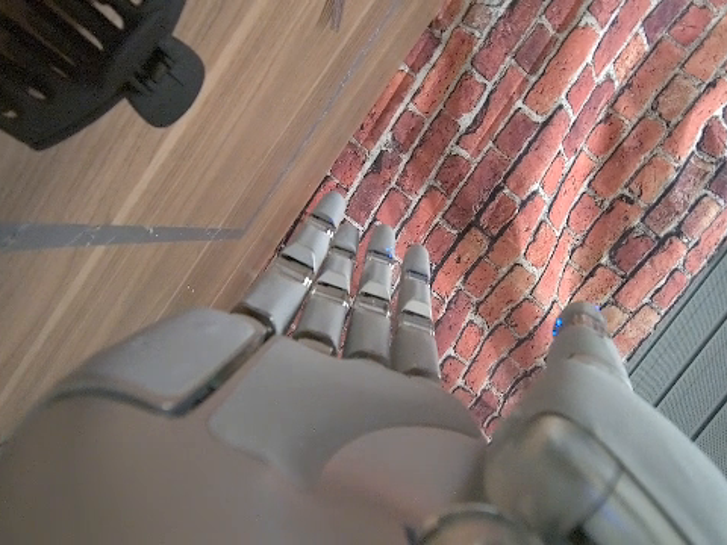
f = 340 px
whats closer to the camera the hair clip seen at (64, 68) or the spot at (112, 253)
The hair clip seen at (64, 68).
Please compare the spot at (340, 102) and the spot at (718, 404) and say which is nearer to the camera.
The spot at (340, 102).
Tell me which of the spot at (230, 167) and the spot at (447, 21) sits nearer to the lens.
The spot at (230, 167).
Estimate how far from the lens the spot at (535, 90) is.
700 mm.
